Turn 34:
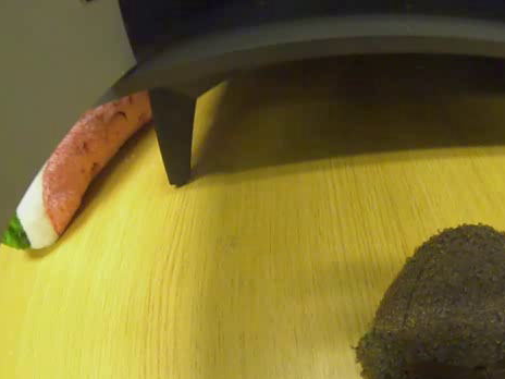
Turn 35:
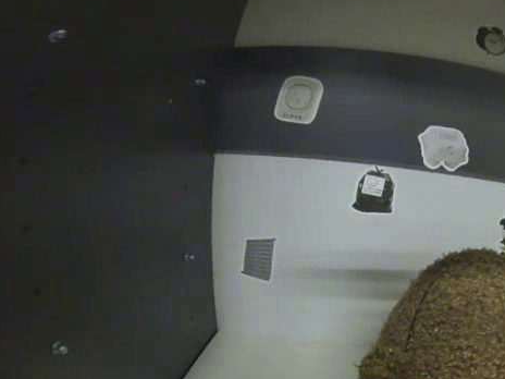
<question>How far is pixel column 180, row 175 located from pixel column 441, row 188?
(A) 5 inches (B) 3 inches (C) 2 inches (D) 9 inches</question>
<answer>(D)</answer>
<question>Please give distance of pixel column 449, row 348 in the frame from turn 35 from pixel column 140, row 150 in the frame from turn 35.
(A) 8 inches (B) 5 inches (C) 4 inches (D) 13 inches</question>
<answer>(A)</answer>
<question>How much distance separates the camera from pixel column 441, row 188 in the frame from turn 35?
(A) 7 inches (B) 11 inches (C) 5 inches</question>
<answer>(B)</answer>
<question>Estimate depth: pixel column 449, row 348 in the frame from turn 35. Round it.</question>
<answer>4 inches.</answer>
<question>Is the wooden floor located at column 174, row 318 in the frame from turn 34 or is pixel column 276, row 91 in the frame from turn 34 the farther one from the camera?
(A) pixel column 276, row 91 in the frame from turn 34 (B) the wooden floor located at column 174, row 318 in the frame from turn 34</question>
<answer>(A)</answer>
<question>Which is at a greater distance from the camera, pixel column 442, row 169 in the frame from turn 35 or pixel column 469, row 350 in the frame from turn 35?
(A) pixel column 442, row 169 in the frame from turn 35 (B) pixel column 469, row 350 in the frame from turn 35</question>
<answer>(A)</answer>
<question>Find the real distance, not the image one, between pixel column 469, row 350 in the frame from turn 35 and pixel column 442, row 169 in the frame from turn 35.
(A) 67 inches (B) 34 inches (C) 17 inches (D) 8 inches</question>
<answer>(D)</answer>
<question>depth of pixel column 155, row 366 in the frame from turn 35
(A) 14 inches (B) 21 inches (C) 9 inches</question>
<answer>(C)</answer>
